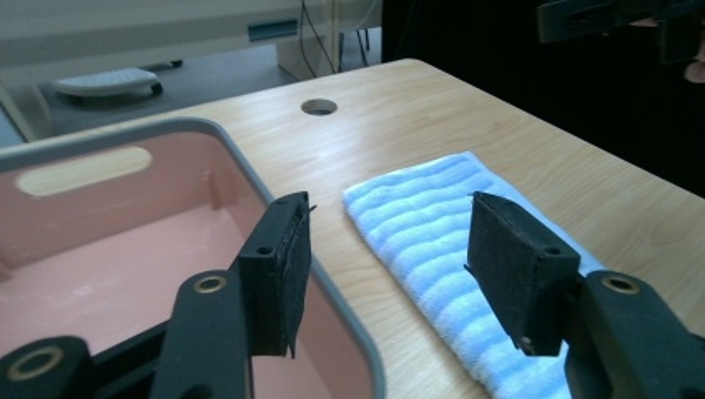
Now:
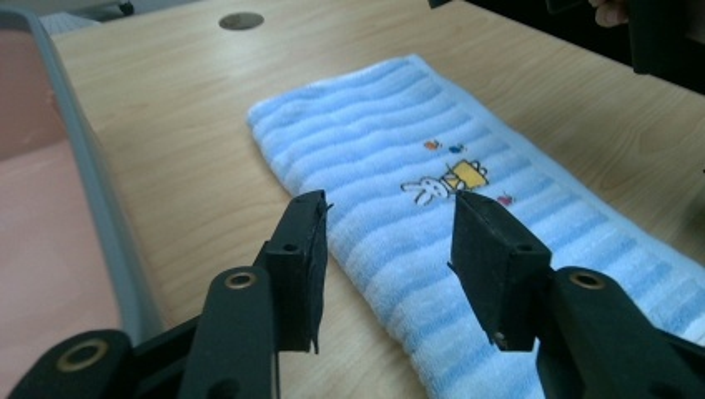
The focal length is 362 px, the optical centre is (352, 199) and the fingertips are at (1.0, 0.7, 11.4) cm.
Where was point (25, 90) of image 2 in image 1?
[192, 170]
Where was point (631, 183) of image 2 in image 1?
[645, 270]
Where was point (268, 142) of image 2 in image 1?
[364, 219]
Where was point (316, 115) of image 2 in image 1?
[398, 199]
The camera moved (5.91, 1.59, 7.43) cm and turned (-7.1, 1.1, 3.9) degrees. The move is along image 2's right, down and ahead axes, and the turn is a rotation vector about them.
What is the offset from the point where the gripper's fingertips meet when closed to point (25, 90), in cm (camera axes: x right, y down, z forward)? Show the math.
In image 1: (192, 170)
Lens distortion: small
Without the rotation = (192, 170) rotated by (7.1, -1.1, -3.9) degrees = (178, 135)
Disparity in x = 178 - 25 = 153 px
Pixels from centre = 178 - 352 = -174 px
Depth = (focal length * move right - pixels from centre * move ahead) / disparity = (362 * 5.91 - (-174) * 7.43) / 153 = (2139.42 - (-1292.82)) / 153 = 3432.24 / 153 = 22.4 cm
Right of the camera ≈ -20.4 cm
Down from the camera ≈ -6.8 cm
Offset = (right, down, depth) - fingertips = (-20.4, -6.8, 22.4) - (1.0, 0.7, 11.4) = (-21.4, -7.5, 11.0) cm
Between the fingers? no
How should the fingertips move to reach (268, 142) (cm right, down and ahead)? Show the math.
In image 1: (364, 219)
Lens distortion: small
Without the rotation = (364, 219) rotated by (7.1, -1.1, -3.9) degrees = (357, 173)
Disparity in x = 357 - 268 = 89 px
Pixels from centre = 357 - 352 = 5 px
Depth = (focal length * move right - pixels from centre * move ahead) / disparity = (362 * 5.91 - 5 * 7.43) / 89 = (2139.42 - 37.15) / 89 = 2102.27 / 89 = 23.6 cm
Right of the camera = (x - centre x) * depth / focal length = (268 - 352) * 23.6 / 362 = -5.5 cm
Down from the camera = (y - centre y) * depth / focal length = (142 - 199) * 23.6 / 362 = -3.7 cm
Offset = (right, down, depth) - fingertips = (-5.5, -3.7, 23.6) - (1.0, 0.7, 11.4) = (-6.5, -4.4, 12.2) cm
Between the fingers? no
